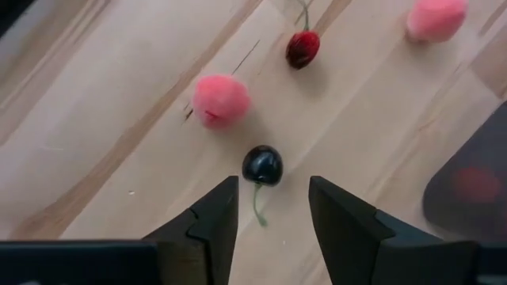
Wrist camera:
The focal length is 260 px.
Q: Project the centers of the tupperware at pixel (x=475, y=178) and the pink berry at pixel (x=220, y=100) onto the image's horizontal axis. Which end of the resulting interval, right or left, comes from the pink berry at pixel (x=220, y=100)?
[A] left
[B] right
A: [A]
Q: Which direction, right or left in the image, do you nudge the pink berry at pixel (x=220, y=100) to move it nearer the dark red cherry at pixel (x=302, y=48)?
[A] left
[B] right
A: [B]
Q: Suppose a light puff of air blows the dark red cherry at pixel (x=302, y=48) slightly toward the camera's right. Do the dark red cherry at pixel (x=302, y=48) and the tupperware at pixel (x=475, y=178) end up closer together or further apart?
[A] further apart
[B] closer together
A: [B]
